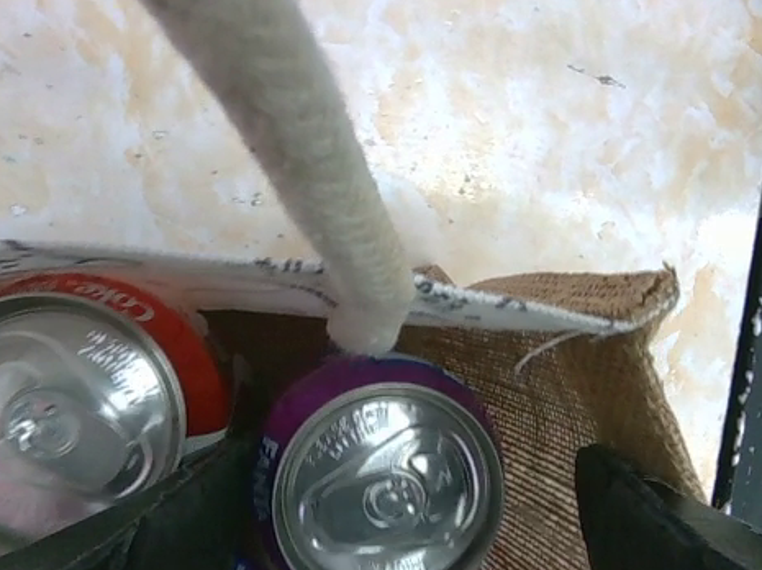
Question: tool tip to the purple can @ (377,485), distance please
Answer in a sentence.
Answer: The Euclidean distance from the gripper fingertips to the purple can @ (377,485) is 2.2 cm.

